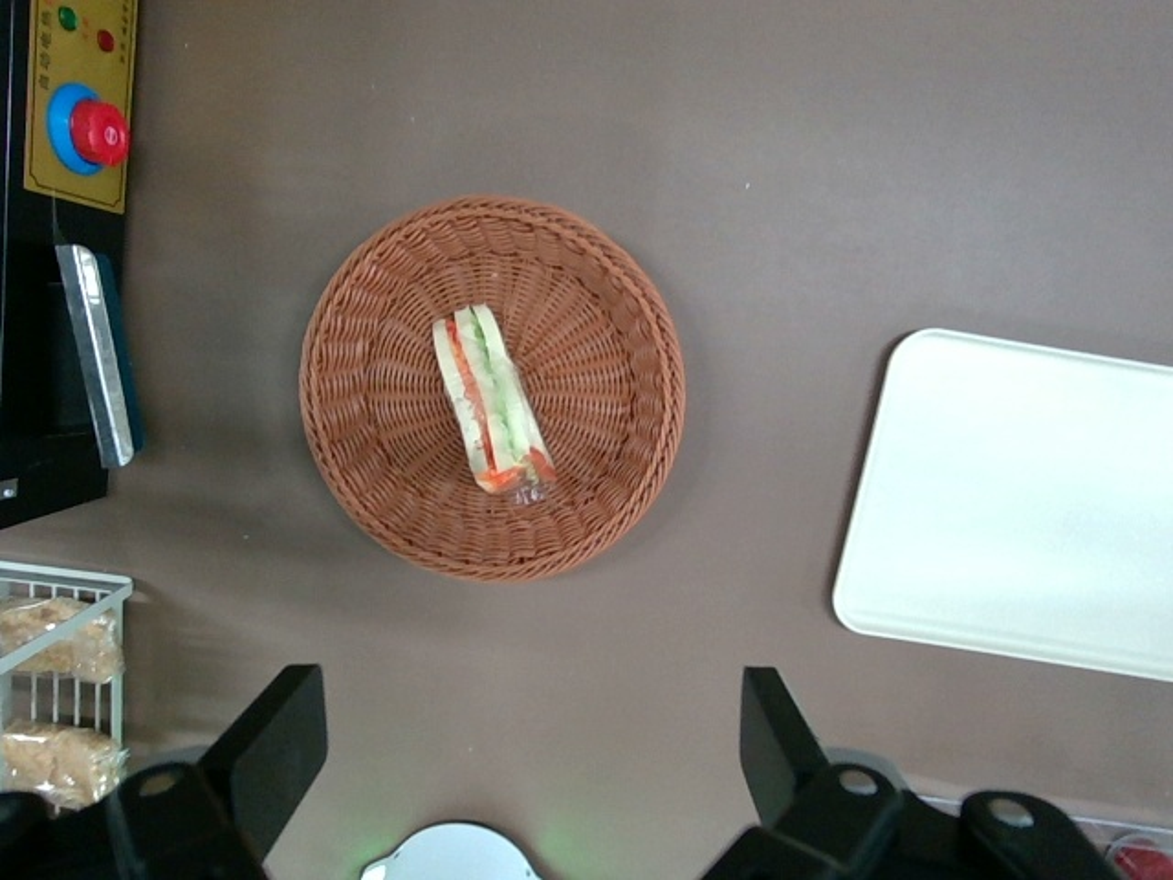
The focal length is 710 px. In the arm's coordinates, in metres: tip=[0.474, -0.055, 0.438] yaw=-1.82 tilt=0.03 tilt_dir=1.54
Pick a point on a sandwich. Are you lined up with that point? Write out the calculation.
Sandwich: pixel (490, 406)
Going straight down, the gripper lands at: (591, 423)
Gap right in the picture: about -0.070 m
Gap up in the picture: about 0.023 m
Picture right, in the arm's axes = (cos(yaw), sin(yaw)) = (cos(-1.82), sin(-1.82)) = (-0.247, -0.969)
Picture up, in the arm's axes = (-sin(yaw), cos(yaw)) = (0.969, -0.247)
Move = gap right * picture right + gap up * picture up = -0.070 * (-0.247, -0.969) + 0.023 * (0.969, -0.247) = (0.040, 0.062) m
New position = tip + move = (0.474, -0.055) + (0.040, 0.062) = (0.514, 0.007) m
Distance to move = sqrt(0.040^2 + 0.062^2) = 0.074 m
Lined up (within 0.02 m)? 0.074 >= 0.02, so no
